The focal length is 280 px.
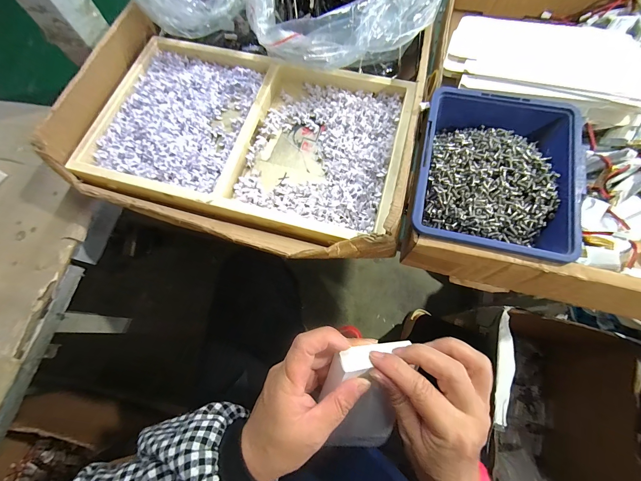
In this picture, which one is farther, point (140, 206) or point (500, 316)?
point (500, 316)

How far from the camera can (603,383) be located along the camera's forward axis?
0.601 meters

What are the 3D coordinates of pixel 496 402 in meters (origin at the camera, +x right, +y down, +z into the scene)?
(0.350, 0.321, 0.548)

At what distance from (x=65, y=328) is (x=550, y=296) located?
554mm

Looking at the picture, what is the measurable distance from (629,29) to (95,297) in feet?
4.583

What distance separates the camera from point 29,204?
12.07 inches

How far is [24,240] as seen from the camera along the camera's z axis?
290 mm

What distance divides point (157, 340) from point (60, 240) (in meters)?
0.788

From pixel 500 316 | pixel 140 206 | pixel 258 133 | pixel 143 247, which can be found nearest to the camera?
pixel 140 206

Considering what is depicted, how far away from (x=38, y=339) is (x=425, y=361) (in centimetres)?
35.5

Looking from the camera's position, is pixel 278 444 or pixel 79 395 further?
pixel 79 395

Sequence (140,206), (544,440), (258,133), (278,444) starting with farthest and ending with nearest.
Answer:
(544,440) → (258,133) → (140,206) → (278,444)

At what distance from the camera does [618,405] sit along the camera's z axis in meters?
0.561

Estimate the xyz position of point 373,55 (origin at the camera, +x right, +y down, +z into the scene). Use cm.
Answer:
(5.7, -19.9, 29.7)

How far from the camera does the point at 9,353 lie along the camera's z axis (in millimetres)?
251

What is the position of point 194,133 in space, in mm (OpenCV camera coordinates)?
(-137, -117, 300)

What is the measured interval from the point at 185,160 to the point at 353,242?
0.633 ft

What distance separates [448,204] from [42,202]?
42.5 centimetres

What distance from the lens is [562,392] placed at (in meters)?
0.696

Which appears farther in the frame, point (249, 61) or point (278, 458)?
point (249, 61)

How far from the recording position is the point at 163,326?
947 millimetres

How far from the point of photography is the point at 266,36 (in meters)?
0.276

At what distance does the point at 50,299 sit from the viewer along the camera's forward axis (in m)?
0.271
